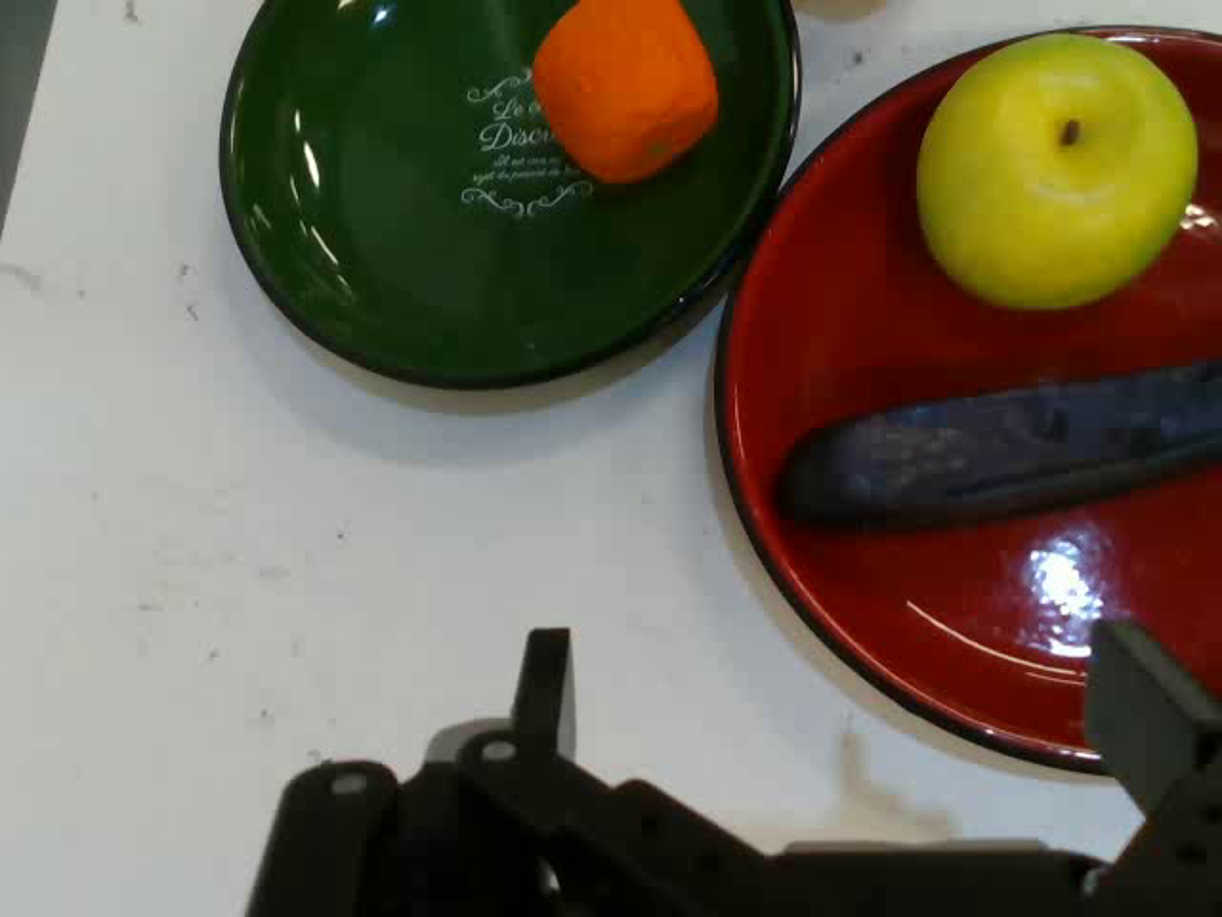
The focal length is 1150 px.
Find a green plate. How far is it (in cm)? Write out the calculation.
Position in the image: (413, 218)
Edges: (224, 193), (774, 193)
Size in pixels = 774 - 224 = 550 px
True size ≈ 21.5 cm
Depth = focal length · true size / size in pixels = 1150 · 21.5 / 550 = 45.0 cm
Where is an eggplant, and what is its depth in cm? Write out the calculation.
Position in the image: (1041, 447)
Edges: (993, 394), (1012, 515)
Size in pixels = √((1012 - 993)² + (515 - 394)²) = 122 px
True size ≈ 3.9 cm
Depth = focal length · true size / size in pixels = 1150 · 3.9 / 122 = 36.8 cm
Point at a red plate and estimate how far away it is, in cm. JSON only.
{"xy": [965, 621], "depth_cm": 38.2}
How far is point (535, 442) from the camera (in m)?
0.434
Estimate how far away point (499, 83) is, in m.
0.474
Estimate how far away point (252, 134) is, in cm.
46.8
